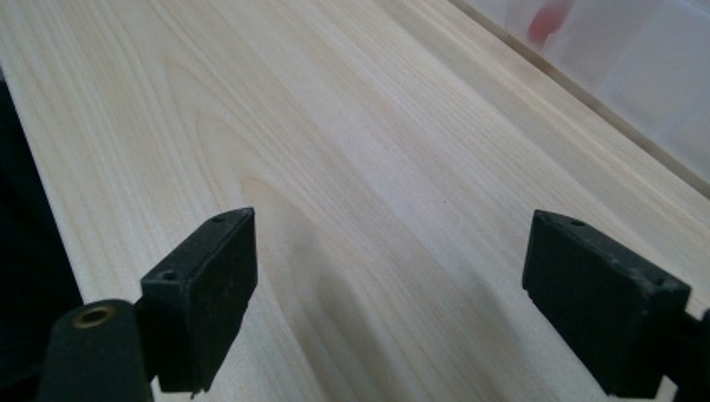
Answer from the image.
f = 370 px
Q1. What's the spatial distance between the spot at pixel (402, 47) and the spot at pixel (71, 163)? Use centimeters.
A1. Approximately 15.5 cm

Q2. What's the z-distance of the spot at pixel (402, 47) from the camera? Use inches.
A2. Approximately 6.7 in

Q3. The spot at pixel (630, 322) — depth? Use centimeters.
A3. Approximately 6.3 cm

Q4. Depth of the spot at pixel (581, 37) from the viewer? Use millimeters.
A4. Approximately 131 mm

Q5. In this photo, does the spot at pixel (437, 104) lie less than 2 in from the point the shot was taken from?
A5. No

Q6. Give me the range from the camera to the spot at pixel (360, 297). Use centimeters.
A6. Approximately 12.0 cm

